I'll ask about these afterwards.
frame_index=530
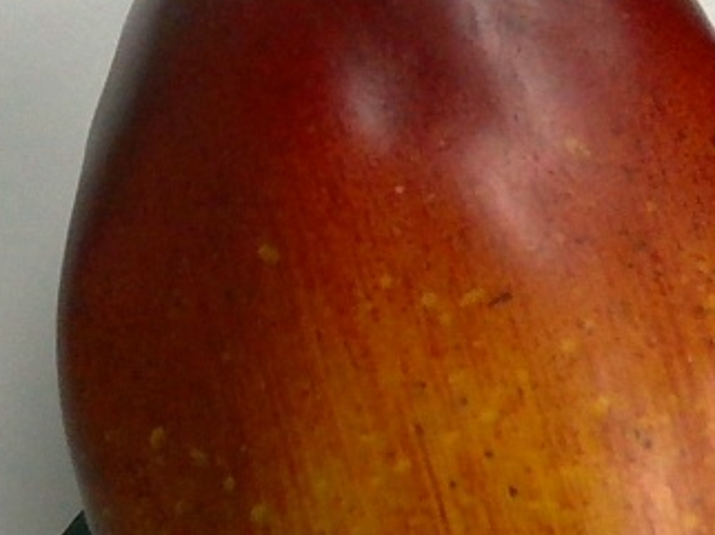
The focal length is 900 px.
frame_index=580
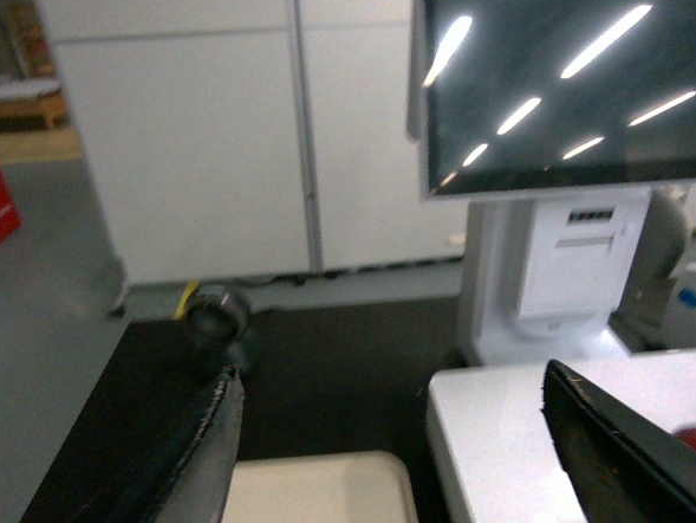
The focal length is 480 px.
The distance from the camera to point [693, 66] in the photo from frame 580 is 17.2 inches.
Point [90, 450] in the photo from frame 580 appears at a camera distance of 22.1 inches.
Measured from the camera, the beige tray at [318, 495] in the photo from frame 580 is 19.6 inches away.
